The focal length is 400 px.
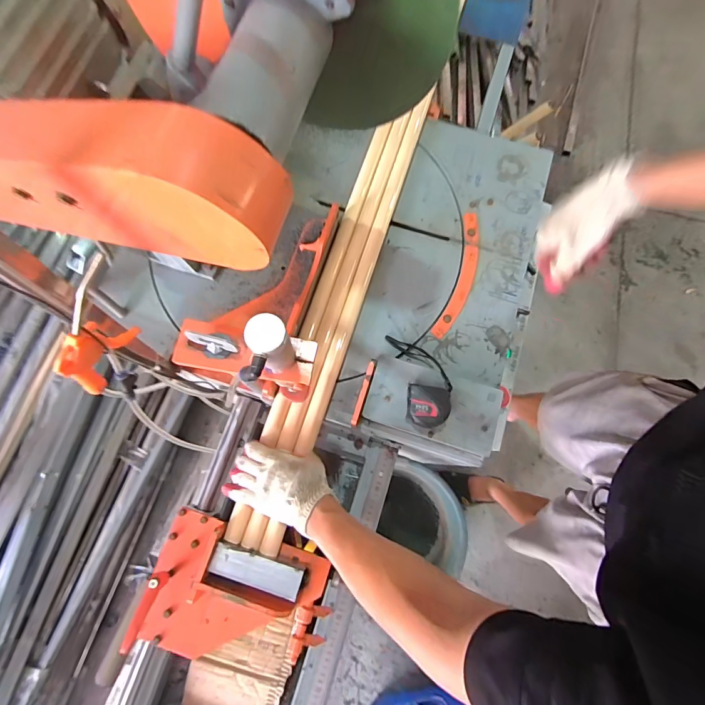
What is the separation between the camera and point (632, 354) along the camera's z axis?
1.506m

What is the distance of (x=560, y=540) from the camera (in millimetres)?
649

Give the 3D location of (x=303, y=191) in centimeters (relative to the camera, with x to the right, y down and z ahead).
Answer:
(-9.1, -30.1, 75.3)

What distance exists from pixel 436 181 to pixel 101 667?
165.4 cm

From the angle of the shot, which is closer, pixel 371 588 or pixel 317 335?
pixel 371 588

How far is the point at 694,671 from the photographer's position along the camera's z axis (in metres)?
0.194

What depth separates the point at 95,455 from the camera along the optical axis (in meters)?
1.265

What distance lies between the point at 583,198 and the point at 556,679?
1.511 ft

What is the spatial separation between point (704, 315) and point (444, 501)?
1.300 metres

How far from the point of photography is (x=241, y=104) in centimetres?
33.6

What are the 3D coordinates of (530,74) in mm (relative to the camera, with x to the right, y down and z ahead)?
(724, -1135, 1638)

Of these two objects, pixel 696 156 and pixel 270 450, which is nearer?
pixel 696 156

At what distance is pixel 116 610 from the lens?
1248 mm

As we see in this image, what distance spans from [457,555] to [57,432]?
125.2 centimetres

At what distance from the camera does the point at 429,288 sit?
27.96 inches

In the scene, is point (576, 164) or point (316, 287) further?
point (576, 164)

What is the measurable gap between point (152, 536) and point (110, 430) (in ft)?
1.222

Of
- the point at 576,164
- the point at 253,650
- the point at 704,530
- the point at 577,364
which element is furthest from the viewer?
the point at 576,164

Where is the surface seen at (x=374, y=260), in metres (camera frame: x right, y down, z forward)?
(0.038, -0.163, 0.715)

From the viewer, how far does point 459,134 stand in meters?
0.797

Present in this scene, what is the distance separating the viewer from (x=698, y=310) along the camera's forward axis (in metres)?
1.563

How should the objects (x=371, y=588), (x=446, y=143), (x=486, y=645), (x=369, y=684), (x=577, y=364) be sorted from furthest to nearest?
(x=577, y=364)
(x=369, y=684)
(x=446, y=143)
(x=371, y=588)
(x=486, y=645)

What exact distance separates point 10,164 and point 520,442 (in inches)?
53.66
